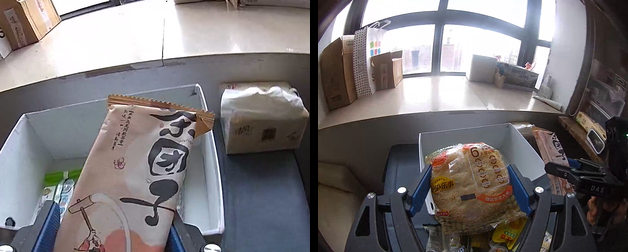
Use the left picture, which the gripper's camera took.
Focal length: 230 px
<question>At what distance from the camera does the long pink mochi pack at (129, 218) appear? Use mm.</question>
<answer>94 mm</answer>
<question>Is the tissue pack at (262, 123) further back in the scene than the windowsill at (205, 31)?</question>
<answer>no</answer>
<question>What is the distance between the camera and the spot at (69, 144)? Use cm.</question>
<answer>38.9 cm</answer>
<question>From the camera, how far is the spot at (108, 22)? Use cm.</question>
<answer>62.0 cm</answer>
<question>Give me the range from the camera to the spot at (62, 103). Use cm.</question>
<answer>44.8 cm</answer>
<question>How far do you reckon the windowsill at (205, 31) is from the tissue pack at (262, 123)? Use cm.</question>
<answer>22.3 cm</answer>
